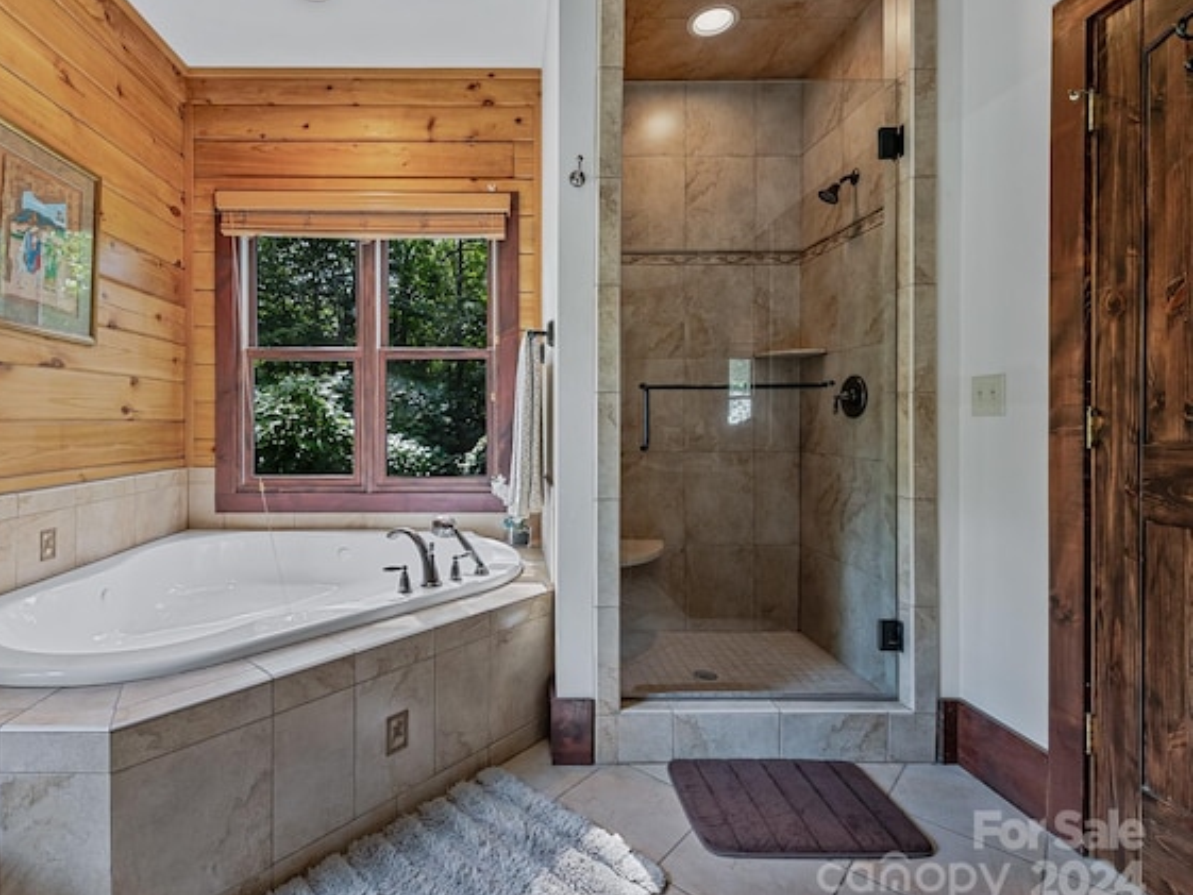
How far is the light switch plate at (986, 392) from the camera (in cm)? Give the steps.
Edge pixels: (988, 374), (988, 417)
Physical size ~ 12.4 cm
Apparent size = 417 - 374 = 43 px
Focal length ~ 620 px
Distance from the camera = focal length * physical size / apparent size = 620 * 12.4 / 43 = 178.8 cm
